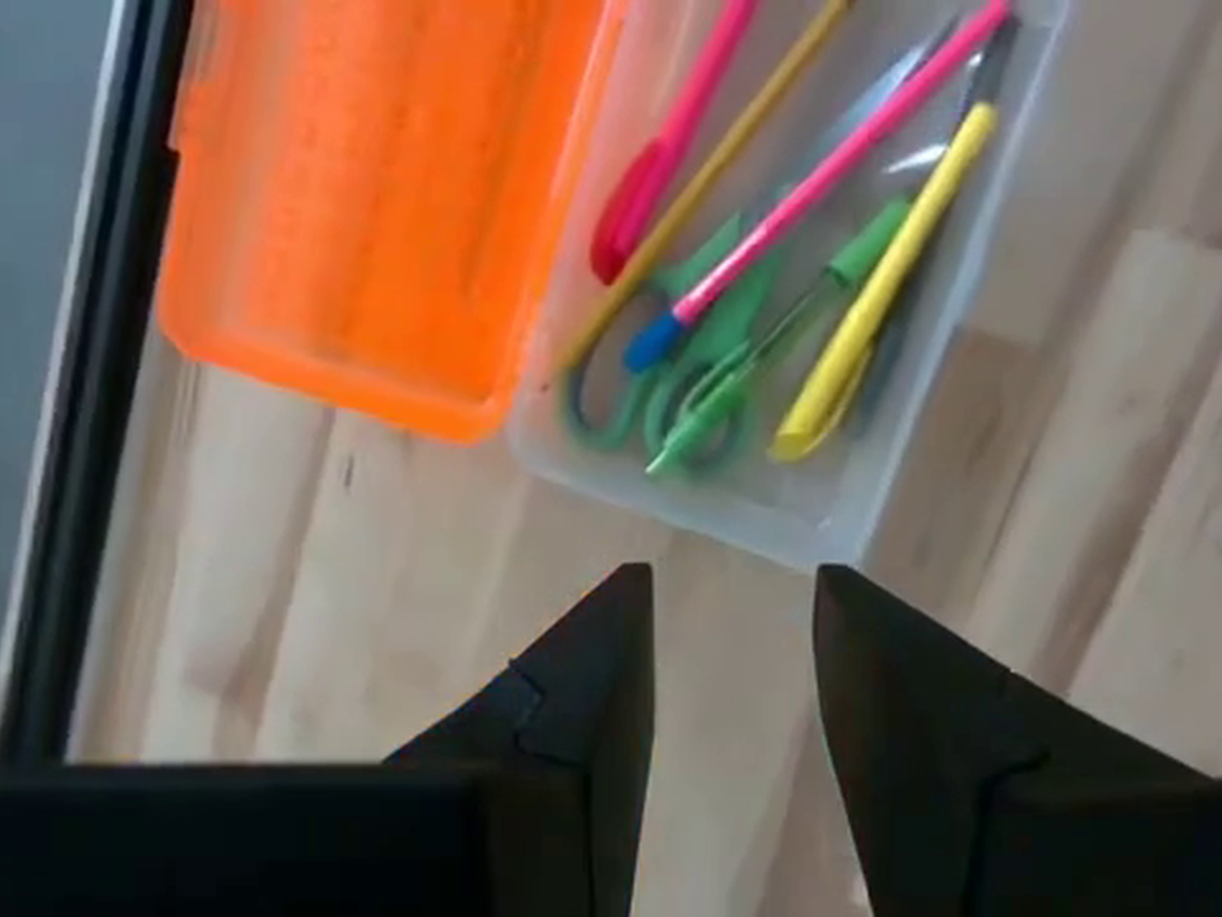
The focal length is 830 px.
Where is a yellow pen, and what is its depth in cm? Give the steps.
Location: (813, 416)
Endpoints: (790, 459), (1005, 69)
Span in the image = √((1005 - 790)² + (459 - 69)²) = 445 px
Physical span ≈ 15.1 cm
Distance = focal length · physical span / span in the image = 830 · 15.1 / 445 = 28.2 cm
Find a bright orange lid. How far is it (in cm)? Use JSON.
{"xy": [385, 128], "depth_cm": 30.9}
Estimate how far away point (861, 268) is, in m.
0.286
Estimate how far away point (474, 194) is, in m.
0.312
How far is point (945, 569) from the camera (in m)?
0.308
